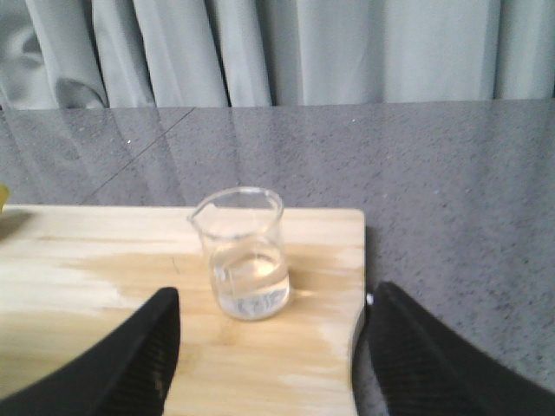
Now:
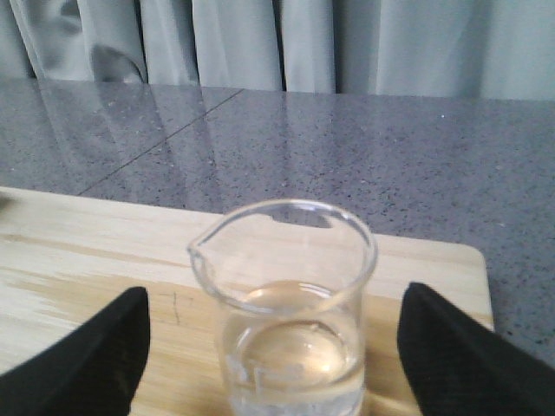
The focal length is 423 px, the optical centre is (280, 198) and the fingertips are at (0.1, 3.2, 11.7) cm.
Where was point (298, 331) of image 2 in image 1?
[251, 261]
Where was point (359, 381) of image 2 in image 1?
[286, 282]
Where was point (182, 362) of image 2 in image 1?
[185, 291]
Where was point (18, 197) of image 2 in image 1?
[35, 211]
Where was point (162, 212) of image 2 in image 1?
[151, 210]
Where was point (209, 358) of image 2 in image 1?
[202, 287]
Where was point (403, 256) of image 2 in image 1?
[316, 219]
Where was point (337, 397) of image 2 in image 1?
[274, 290]
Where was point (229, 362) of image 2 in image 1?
[215, 271]
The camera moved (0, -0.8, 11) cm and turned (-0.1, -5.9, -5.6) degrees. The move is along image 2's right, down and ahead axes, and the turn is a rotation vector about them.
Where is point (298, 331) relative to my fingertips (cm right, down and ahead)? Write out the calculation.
Match in image 1: (251, 261)
Lens distortion: small
Corrected for the turn = (251, 261) rotated by (0.1, 5.9, 5.6) degrees = (289, 259)
Disparity in y = 259 − 331 = -72 px
Pixels from centre = 259 − 198 = 61 px
Depth = (focal length × move down − pixels from centre × move ahead) / disparity = (423 × (-0.8) − 61 × 11) / (-72) = (-338.4 − 671) / (-72) = -1009.4 / (-72) = 14.0 cm
Right of the camera = (x − centre x) × depth / focal length = (298 − 280) × 14.0 / 423 = 0.6 cm
Down from the camera = (y − centre y) × depth / focal length = (331 − 198) × 14.0 / 423 = 4.4 cm
Offset = (right, down, depth) − fingertips = (0.6, 4.4, 14.0) − (0.1, 3.2, 11.7) = (0.5, 1.2, 2.3) cm
Between the fingers? no
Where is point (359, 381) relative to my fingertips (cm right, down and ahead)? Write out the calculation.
Match in image 1: (286, 282)
Lens distortion: small
Corrected for the turn = (286, 282) rotated by (0.1, 5.9, 5.6) degrees = (321, 284)
Disparity in y = 284 − 381 = -97 px
Pixels from centre = 284 − 198 = 86 px
Depth = (focal length × move down − pixels from centre × move ahead) / disparity = (423 × (-0.8) − 86 × 11) / (-97) = (-338.4 − 946) / (-97) = -1284.4 / (-97) = 13.2 cm
Right of the camera = (x − centre x) × depth / focal length = (359 − 280) × 13.2 / 423 = 2.5 cm
Down from the camera = (y − centre y) × depth / focal length = (381 − 198) × 13.2 / 423 = 5.7 cm
Offset = (right, down, depth) − fingertips = (2.5, 5.7, 13.2) − (0.1, 3.2, 11.7) = (2.4, 2.5, 1.5) cm
Between the fingers? no
